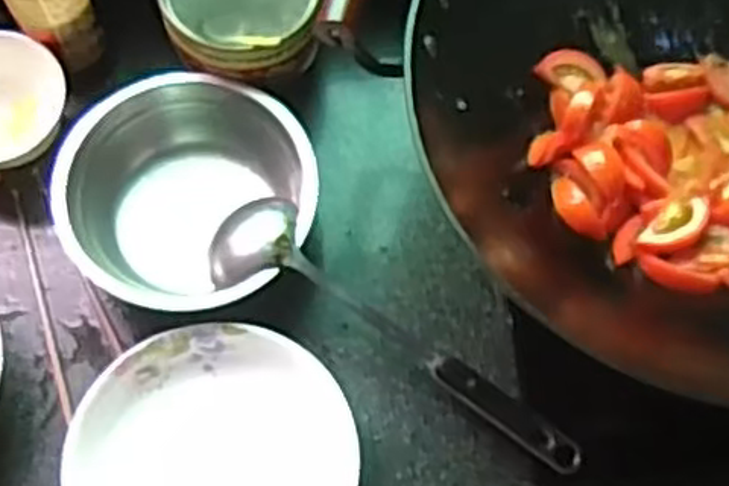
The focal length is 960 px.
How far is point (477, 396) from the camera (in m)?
0.69
